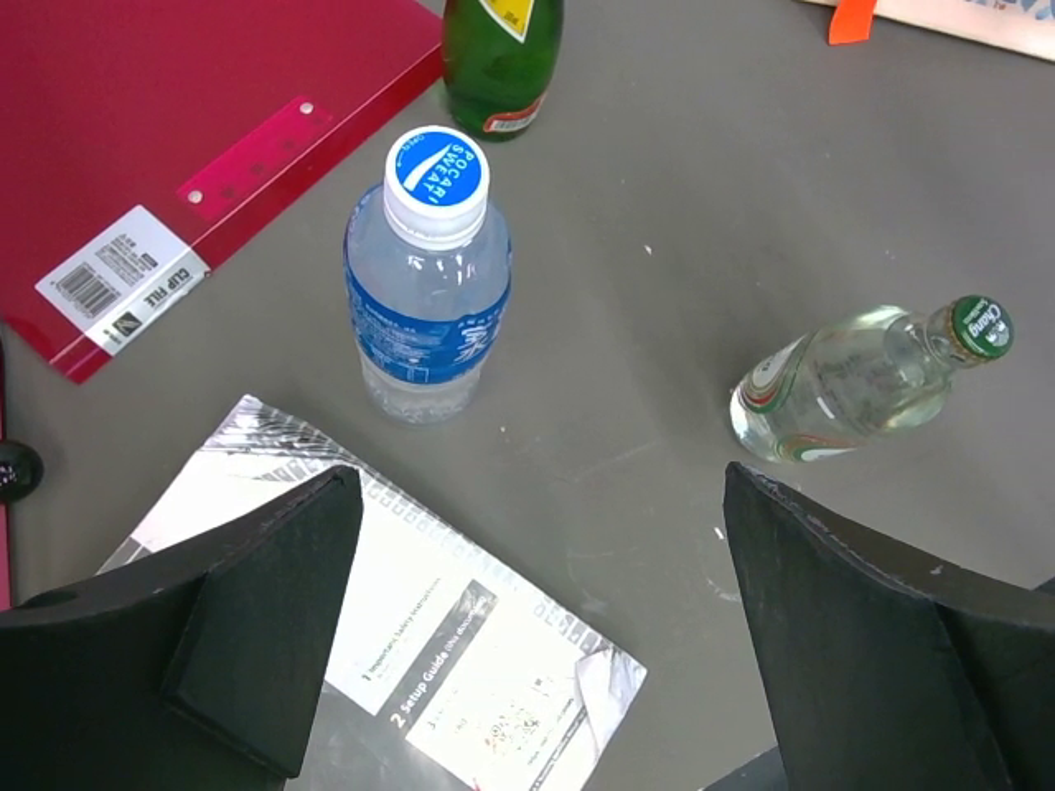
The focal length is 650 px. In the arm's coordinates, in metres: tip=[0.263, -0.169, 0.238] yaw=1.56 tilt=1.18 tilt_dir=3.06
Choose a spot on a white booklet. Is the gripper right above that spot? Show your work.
White booklet: pixel (467, 683)
Spot straight below the gripper: (474, 547)
Error right in the picture: about -0.001 m
Error up in the picture: about -0.067 m
Picture right, in the arm's axes = (cos(yaw), sin(yaw)) = (cos(1.56), sin(1.56)) = (0.011, 1.000)
Picture up, in the arm's axes = (-sin(yaw), cos(yaw)) = (-1.000, 0.011)
Move = error right * picture right + error up * picture up = -0.001 * (0.011, 1.000) + (-0.067) * (-1.000, 0.011) = (0.067, -0.002) m
New position = tip + move = (0.263, -0.169) + (0.067, -0.002) = (0.330, -0.171) m
Length of the move = sqrt(0.067^2 + (-0.002)^2) = 0.067 m
Lined up (within 0.02 m)? 0.067 >= 0.02, so no
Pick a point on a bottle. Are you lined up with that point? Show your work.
Bottle: pixel (869, 378)
Spot straight below the gripper: (474, 547)
Error right in the picture: about 0.165 m
Error up in the picture: about 0.068 m
Picture right, in the arm's axes = (cos(yaw), sin(yaw)) = (cos(1.56), sin(1.56)) = (0.011, 1.000)
Picture up, in the arm's axes = (-sin(yaw), cos(yaw)) = (-1.000, 0.011)
Move = error right * picture right + error up * picture up = 0.165 * (0.011, 1.000) + 0.068 * (-1.000, 0.011) = (-0.066, 0.166) m
New position = tip + move = (0.263, -0.169) + (-0.066, 0.166) = (0.197, -0.003) m
Length of the move = sqrt((-0.066)^2 + 0.166^2) = 0.179 m
Lined up (within 0.02 m)? 0.179 >= 0.02, so no
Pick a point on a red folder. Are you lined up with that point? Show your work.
Red folder: pixel (167, 124)
Spot straight below the gripper: (474, 547)
Error right in the picture: about -0.191 m
Error up in the picture: about 0.240 m
Picture right, in the arm's axes = (cos(yaw), sin(yaw)) = (cos(1.56), sin(1.56)) = (0.011, 1.000)
Picture up, in the arm's axes = (-sin(yaw), cos(yaw)) = (-1.000, 0.011)
Move = error right * picture right + error up * picture up = -0.191 * (0.011, 1.000) + 0.240 * (-1.000, 0.011) = (-0.242, -0.188) m
New position = tip + move = (0.263, -0.169) + (-0.242, -0.188) = (0.021, -0.357) m
Length of the move = sqrt((-0.242)^2 + (-0.188)^2) = 0.306 m
Lined up (within 0.02 m)? 0.306 >= 0.02, so no
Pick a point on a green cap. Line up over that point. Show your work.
Green cap: pixel (979, 322)
Spot straight below the gripper: (474, 547)
Error right in the picture: about 0.181 m
Error up in the picture: about 0.076 m
Picture right, in the arm's axes = (cos(yaw), sin(yaw)) = (cos(1.56), sin(1.56)) = (0.011, 1.000)
Picture up, in the arm's axes = (-sin(yaw), cos(yaw)) = (-1.000, 0.011)
Move = error right * picture right + error up * picture up = 0.181 * (0.011, 1.000) + 0.076 * (-1.000, 0.011) = (-0.074, 0.182) m
New position = tip + move = (0.263, -0.169) + (-0.074, 0.182) = (0.189, 0.013) m
Length of the move = sqrt((-0.074)^2 + 0.182^2) = 0.196 m
Lined up before the move (within 0.02 m)? 0.196 >= 0.02, so no
